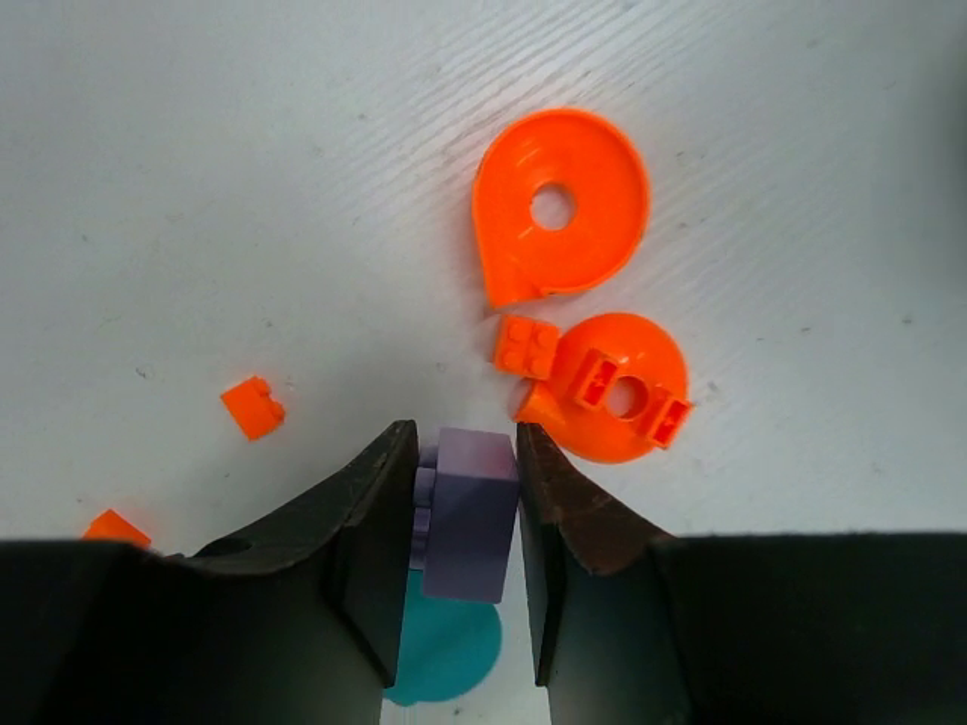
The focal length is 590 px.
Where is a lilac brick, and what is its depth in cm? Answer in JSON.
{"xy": [478, 487], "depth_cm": 14.0}
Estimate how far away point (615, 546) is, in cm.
7.2
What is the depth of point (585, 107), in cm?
16.9
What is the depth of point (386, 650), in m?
0.095
